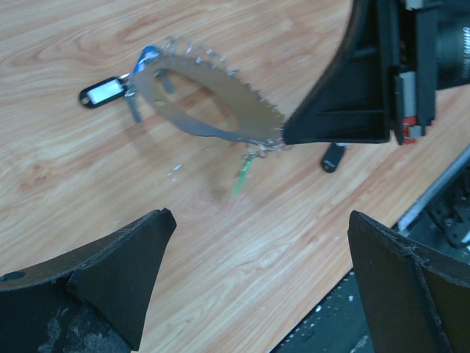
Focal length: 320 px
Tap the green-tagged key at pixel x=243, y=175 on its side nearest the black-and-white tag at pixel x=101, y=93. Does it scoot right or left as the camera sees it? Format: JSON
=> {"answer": "right"}
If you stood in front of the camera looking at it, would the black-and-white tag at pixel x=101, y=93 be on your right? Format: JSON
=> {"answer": "yes"}
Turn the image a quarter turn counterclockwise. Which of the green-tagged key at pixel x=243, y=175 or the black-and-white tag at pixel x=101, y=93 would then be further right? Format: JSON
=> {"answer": "the green-tagged key"}
